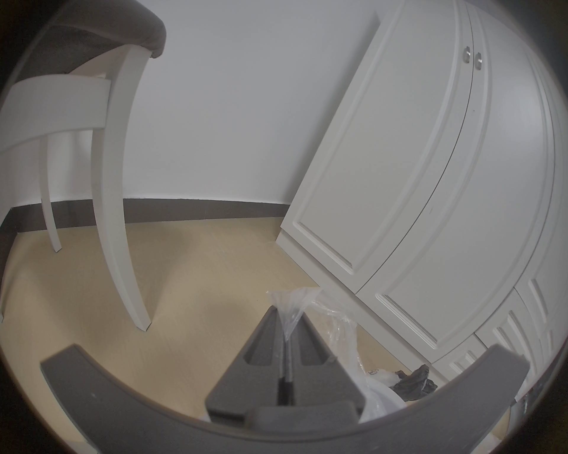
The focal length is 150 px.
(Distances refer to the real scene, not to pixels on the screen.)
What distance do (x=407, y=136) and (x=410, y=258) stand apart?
35.2 centimetres

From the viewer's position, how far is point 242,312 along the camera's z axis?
1.163ft

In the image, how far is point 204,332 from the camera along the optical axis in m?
0.268

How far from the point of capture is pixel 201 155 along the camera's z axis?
17.93 inches

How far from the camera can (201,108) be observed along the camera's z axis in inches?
14.20

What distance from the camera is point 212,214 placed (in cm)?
63.3

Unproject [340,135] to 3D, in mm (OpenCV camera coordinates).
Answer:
(196, -316, 458)

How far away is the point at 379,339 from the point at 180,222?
85.6 centimetres

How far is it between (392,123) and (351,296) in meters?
0.578

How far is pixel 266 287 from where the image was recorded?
46.1 cm

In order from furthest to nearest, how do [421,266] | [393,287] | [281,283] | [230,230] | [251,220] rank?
[251,220]
[230,230]
[281,283]
[393,287]
[421,266]

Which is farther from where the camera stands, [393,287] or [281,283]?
[281,283]

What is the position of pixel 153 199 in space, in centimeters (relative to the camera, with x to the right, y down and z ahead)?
(-44.2, -9.5, 41.7)

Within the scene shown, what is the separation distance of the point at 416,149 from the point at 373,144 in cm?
13.0

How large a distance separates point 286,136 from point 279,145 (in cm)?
5.2

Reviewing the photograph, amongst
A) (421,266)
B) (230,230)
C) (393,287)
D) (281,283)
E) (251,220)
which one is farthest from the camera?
(251,220)

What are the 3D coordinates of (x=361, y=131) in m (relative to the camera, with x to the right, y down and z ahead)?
(0.251, -0.311, 0.412)

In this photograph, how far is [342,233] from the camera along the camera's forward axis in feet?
1.602

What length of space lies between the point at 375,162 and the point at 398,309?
458 millimetres

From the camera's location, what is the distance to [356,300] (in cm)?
46.6

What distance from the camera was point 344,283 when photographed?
48.7cm

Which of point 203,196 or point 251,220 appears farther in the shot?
point 251,220
